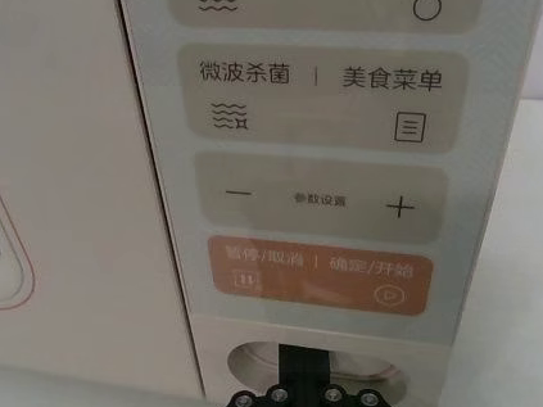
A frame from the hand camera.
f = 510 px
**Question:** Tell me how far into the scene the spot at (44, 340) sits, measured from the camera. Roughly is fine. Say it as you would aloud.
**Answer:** One hundred sixty-eight millimetres

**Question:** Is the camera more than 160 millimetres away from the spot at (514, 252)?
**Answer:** Yes

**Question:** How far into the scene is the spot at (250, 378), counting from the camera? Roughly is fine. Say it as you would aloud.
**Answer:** One hundred sixty-one millimetres

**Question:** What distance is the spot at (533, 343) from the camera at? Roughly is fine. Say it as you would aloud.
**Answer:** Two hundred twenty-two millimetres

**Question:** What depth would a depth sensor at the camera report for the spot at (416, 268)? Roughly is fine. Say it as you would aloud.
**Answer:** One hundred twenty-four millimetres

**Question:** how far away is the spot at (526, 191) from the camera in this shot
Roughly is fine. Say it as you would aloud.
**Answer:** Three hundred two millimetres

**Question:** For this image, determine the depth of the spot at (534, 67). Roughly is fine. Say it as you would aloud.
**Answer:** Three hundred seventy millimetres

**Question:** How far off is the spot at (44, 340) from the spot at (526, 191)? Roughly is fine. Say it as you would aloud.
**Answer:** Two hundred seventy millimetres

